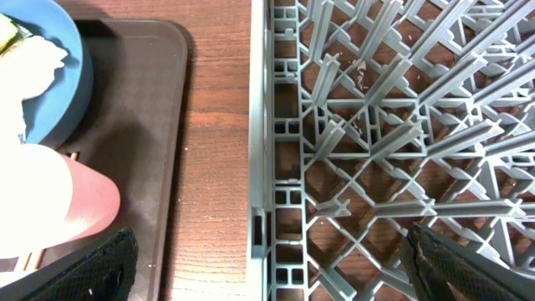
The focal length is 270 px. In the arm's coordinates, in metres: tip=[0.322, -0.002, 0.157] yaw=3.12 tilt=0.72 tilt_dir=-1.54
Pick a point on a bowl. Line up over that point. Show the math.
Bowl: at (68, 104)
Going straight down, the gripper lands at: (270, 241)
Offset right in the image ≈ -0.189 m
Offset up in the image ≈ 0.115 m
Image right, in the arm's axes = (cos(yaw), sin(yaw)) = (cos(3.12), sin(3.12)) = (-1.000, 0.022)
Image up, in the arm's axes = (-sin(yaw), cos(yaw)) = (-0.022, -1.000)
Move = offset right * image right + offset up * image up = -0.189 * (-1.000, 0.022) + 0.115 * (-0.022, -1.000) = (0.186, -0.119) m
Goal = tip + move = (0.322, -0.002) + (0.186, -0.119) = (0.508, -0.121) m
Distance to move = sqrt(0.186^2 + (-0.119)^2) = 0.221 m
Lined up before the move (within 0.02 m)? 0.221 >= 0.02, so no
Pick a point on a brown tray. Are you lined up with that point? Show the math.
Brown tray: at (123, 139)
Going straight down, the gripper lands at: (270, 241)
Offset right in the image ≈ -0.156 m
Offset up in the image ≈ 0.097 m
Image right, in the arm's axes = (cos(yaw), sin(yaw)) = (cos(3.12), sin(3.12)) = (-1.000, 0.022)
Image up, in the arm's axes = (-sin(yaw), cos(yaw)) = (-0.022, -1.000)
Move = offset right * image right + offset up * image up = -0.156 * (-1.000, 0.022) + 0.097 * (-0.022, -1.000) = (0.154, -0.100) m
Goal = tip + move = (0.322, -0.002) + (0.154, -0.100) = (0.476, -0.102) m
Distance to move = sqrt(0.154^2 + (-0.100)^2) = 0.184 m
Lined up (within 0.02 m)? 0.184 >= 0.02, so no
